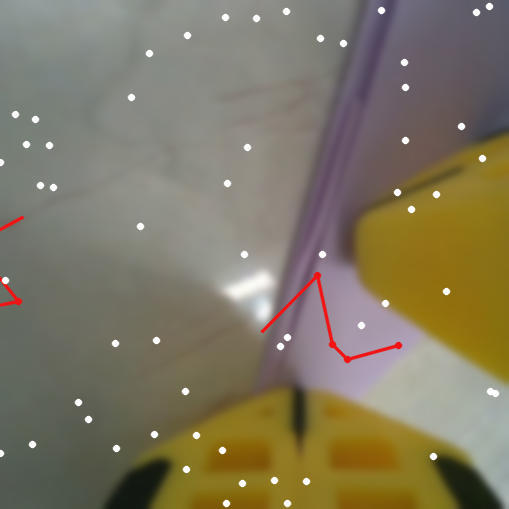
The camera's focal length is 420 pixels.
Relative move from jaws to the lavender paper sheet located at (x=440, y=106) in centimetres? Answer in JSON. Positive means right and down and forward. {"right_cm": 3.5, "down_cm": -6.1, "forward_cm": 3.9}
